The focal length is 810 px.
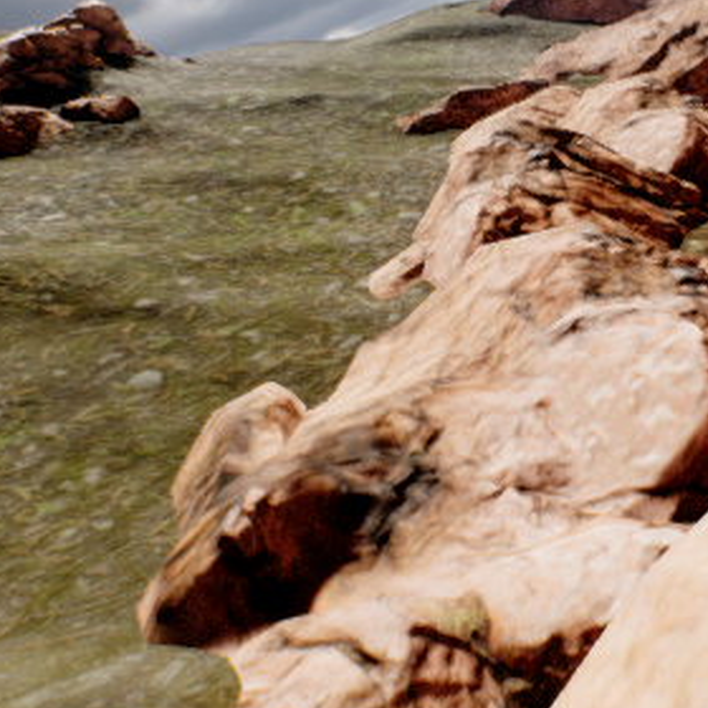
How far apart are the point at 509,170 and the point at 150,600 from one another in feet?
87.3

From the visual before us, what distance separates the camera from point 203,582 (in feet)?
71.1

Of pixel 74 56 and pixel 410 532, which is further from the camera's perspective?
pixel 74 56

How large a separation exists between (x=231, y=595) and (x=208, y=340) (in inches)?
652

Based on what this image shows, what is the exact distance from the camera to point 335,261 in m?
43.5

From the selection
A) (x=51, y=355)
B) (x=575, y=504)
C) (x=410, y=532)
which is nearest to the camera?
(x=575, y=504)

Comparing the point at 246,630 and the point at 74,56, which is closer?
the point at 246,630

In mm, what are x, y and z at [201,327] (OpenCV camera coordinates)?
(-6293, -1468, 37318)

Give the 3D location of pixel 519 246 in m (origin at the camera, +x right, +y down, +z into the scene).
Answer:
(6.38, -4.16, 30.21)

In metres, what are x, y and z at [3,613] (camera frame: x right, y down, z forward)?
(-8.36, 6.11, 23.78)

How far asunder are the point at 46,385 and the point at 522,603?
74.0 ft

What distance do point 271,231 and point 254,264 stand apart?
5611 millimetres

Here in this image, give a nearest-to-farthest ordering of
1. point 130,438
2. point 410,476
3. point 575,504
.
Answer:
point 575,504
point 410,476
point 130,438

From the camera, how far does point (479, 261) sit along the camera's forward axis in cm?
3178

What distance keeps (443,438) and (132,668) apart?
942 centimetres

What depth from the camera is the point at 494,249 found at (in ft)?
103

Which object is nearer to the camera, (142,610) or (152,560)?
(142,610)

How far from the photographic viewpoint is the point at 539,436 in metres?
22.7

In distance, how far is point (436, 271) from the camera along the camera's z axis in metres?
40.4

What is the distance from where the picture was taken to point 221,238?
47725 millimetres

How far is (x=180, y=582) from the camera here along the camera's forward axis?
71.4ft

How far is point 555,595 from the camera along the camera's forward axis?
1785 cm

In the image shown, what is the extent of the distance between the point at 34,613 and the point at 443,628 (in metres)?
11.1
